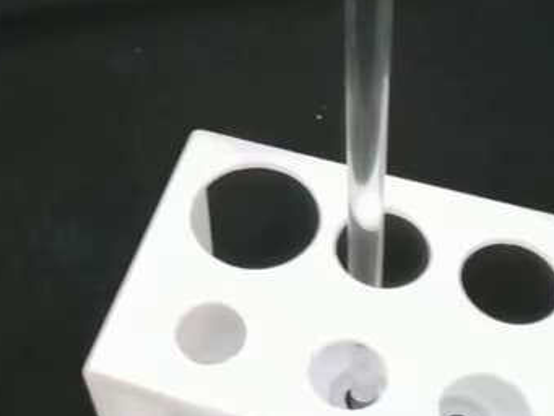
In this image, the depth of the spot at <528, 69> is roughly 37.7 centimeters.
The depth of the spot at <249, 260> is 32.1 centimeters.
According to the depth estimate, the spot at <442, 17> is 39.3 centimeters from the camera.
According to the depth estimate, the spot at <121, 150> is 35.5 centimeters from the camera.
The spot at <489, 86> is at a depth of 37.2 centimeters.
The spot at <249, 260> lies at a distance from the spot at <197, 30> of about 11.3 centimeters.
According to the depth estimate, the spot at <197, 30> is 39.0 centimeters from the camera.
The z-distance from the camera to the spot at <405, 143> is 35.7 centimeters.
